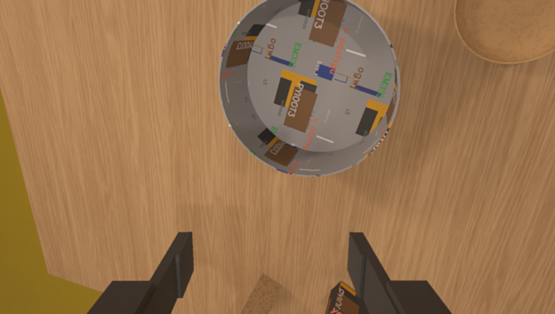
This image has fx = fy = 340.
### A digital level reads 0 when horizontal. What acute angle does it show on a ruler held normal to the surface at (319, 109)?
about 90 deg

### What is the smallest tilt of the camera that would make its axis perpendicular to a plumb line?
about 62 deg

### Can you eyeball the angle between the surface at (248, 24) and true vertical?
about 3 deg

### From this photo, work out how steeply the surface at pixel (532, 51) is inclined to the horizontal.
about 48 deg

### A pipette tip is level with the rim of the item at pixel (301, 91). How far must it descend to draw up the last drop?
about 4.5 cm

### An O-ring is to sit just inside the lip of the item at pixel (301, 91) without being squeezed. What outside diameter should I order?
about 12.3 cm

